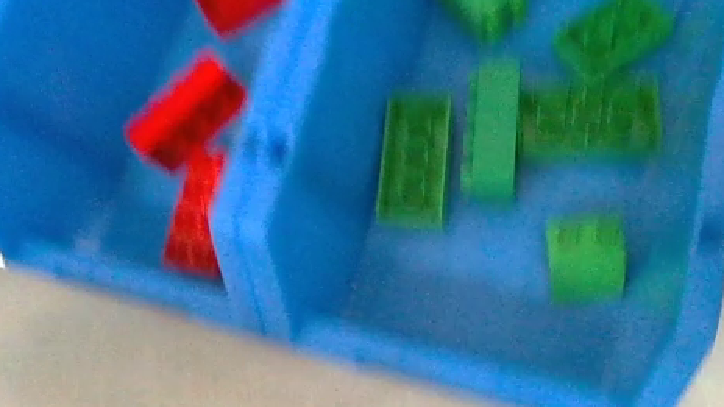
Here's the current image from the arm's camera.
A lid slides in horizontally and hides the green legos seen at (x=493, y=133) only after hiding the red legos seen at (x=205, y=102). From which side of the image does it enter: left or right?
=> Left.
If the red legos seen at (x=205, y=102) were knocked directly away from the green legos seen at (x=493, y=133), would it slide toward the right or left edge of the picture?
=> Left.
